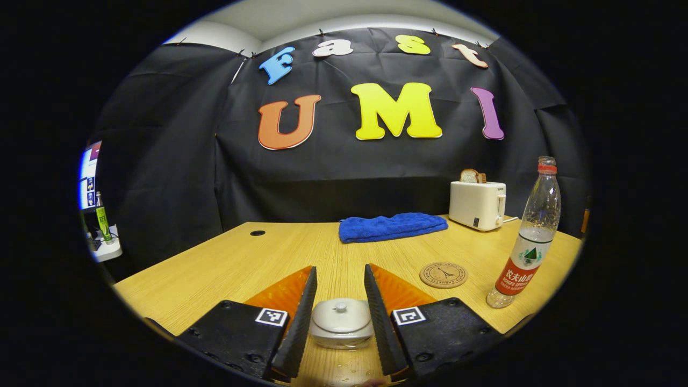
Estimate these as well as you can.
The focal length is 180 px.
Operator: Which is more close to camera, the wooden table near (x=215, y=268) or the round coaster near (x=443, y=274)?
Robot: round coaster
